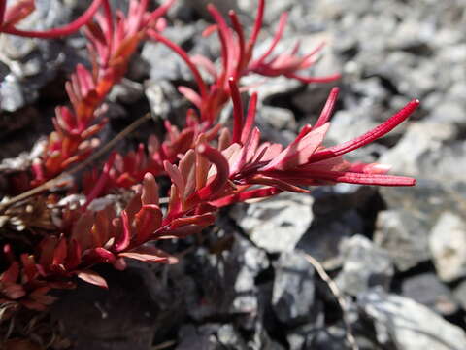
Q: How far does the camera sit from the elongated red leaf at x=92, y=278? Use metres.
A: 0.172 m
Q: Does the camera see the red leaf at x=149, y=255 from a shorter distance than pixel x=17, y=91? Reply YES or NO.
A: YES
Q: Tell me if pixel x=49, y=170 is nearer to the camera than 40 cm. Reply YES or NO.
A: YES
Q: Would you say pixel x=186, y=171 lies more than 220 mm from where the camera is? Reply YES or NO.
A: NO
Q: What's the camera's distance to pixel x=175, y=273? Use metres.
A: 0.240 m
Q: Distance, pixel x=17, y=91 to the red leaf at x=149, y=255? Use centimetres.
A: 10.5 cm
